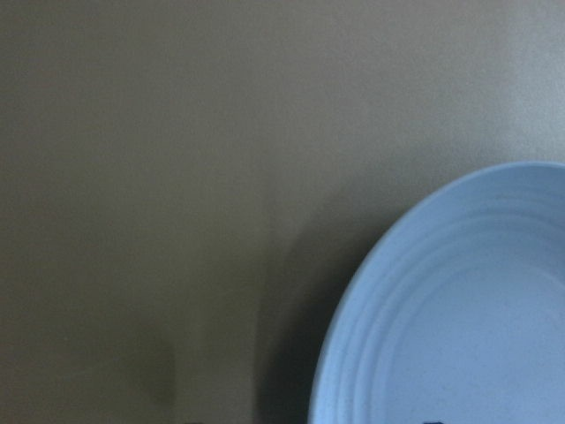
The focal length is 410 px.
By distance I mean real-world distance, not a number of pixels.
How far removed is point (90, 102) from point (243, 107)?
61 millimetres

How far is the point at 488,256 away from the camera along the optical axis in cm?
19.6

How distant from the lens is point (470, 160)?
8.12 inches

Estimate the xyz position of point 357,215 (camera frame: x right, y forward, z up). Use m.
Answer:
(0.034, 0.187, 0.000)

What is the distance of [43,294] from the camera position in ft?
0.494

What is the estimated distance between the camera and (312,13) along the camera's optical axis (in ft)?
0.623

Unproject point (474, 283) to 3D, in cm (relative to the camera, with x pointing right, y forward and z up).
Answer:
(9.1, 19.5, -3.3)

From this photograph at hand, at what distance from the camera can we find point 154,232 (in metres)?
0.163

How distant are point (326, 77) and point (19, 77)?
12.5 centimetres

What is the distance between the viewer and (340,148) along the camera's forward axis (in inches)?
7.39

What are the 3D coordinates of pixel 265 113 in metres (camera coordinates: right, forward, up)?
(-0.008, 0.180, 0.044)

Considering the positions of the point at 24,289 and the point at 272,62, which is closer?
the point at 24,289

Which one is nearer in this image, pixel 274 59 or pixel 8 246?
pixel 8 246

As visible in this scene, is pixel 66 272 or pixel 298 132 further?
pixel 298 132

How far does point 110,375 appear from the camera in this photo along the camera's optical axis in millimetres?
154

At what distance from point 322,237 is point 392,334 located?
0.170ft

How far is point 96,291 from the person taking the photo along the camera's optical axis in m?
0.155

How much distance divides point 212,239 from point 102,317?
0.165 ft

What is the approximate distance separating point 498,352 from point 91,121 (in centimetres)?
20.8

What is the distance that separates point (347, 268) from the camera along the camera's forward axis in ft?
0.601

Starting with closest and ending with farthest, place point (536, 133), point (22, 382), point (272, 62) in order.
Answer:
point (22, 382)
point (272, 62)
point (536, 133)

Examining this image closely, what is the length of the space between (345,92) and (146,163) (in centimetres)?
9.5

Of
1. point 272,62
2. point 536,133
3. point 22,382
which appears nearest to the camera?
point 22,382
